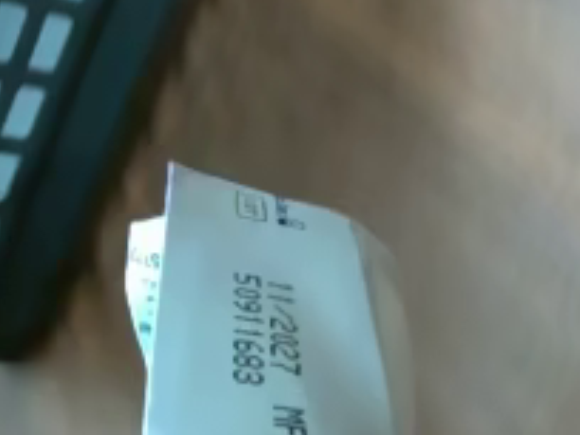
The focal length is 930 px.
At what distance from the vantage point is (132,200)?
446 millimetres

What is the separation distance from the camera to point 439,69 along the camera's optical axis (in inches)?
12.00

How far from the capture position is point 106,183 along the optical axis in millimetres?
469

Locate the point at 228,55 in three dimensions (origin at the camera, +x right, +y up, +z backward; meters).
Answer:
(-0.026, 0.069, -0.401)

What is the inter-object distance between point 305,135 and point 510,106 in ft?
0.31

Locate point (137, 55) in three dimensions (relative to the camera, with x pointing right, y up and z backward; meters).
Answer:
(-0.071, 0.076, -0.443)

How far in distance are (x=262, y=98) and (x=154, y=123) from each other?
82 mm

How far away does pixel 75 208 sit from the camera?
1.540 feet

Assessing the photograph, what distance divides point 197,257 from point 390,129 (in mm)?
233

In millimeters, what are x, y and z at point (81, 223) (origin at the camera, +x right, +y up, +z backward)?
(-106, -3, -475)

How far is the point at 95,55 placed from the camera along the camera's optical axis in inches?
16.92

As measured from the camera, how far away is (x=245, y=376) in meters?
0.08

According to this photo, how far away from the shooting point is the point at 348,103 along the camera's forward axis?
0.34 metres

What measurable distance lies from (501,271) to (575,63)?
6.3 centimetres

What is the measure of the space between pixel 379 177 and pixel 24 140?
0.634ft

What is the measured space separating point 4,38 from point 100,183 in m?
0.09

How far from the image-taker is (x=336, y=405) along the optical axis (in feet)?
0.27

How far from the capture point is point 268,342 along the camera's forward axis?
8.6cm
